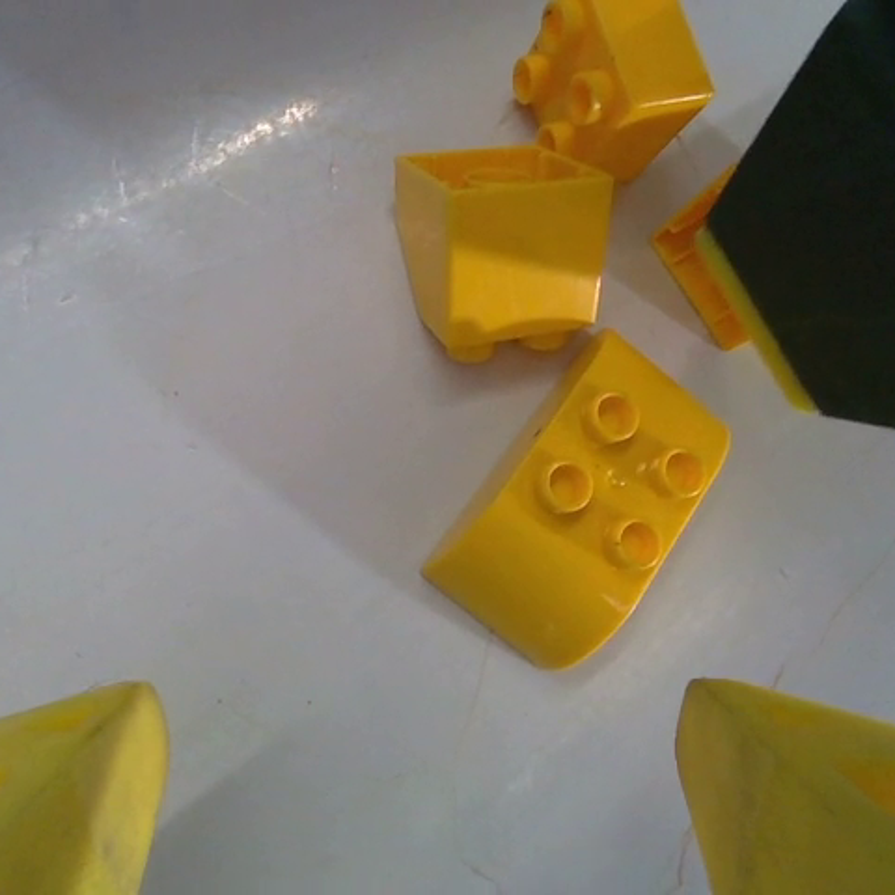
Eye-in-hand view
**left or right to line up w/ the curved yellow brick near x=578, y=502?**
Confirmed: right.

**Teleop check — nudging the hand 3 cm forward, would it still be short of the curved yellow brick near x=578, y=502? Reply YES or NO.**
YES

